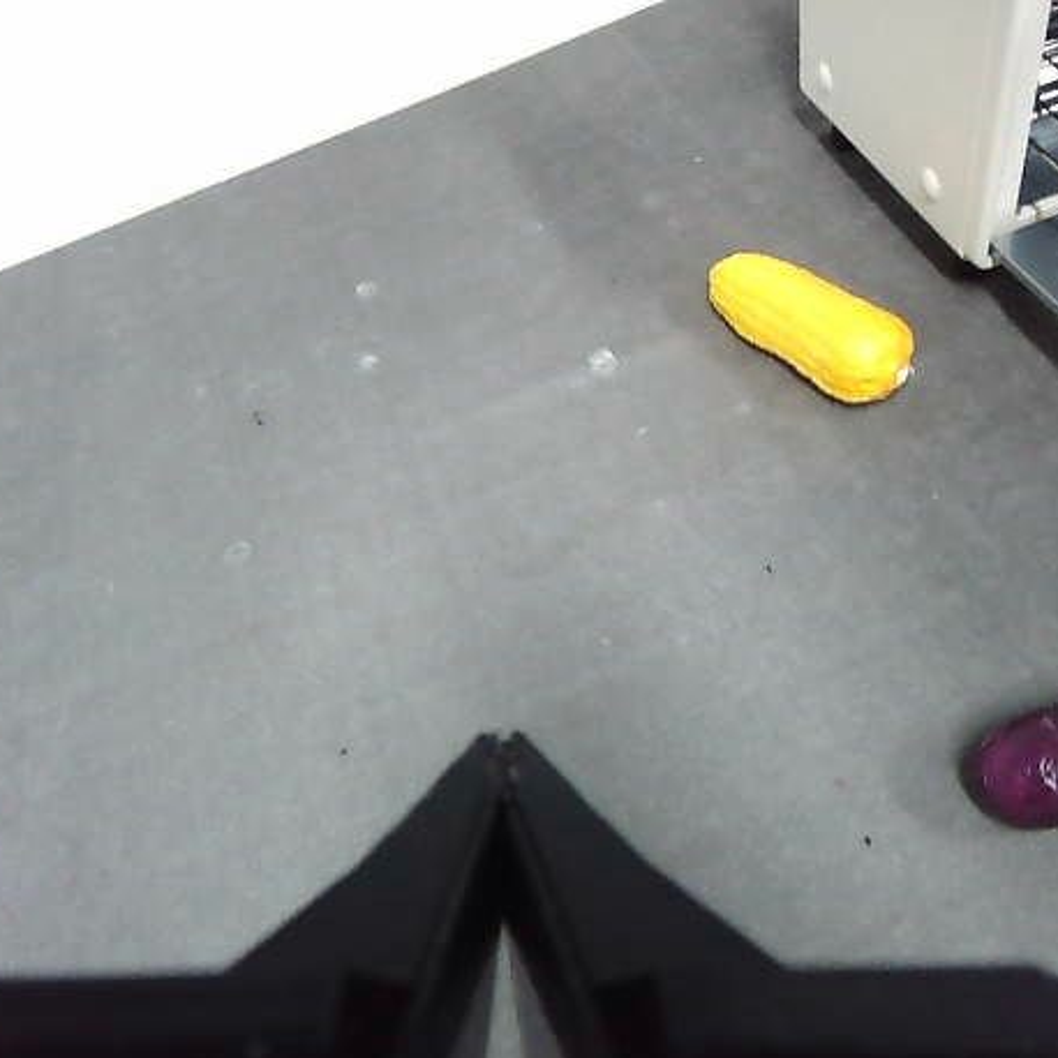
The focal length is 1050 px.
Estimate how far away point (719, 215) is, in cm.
65.2
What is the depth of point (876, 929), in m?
0.390
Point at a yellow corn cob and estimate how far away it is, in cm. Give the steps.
Pixel: (839, 340)
Opposite edges: (789, 364), (829, 283)
Apparent size = sqrt((829 - 789)^2 + (364 - 283)^2) = 90 px
True size: about 4.5 cm
Depth = focal length * true size / apparent size = 1050 * 4.5 / 90 = 52.5 cm
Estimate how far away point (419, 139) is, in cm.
78.3
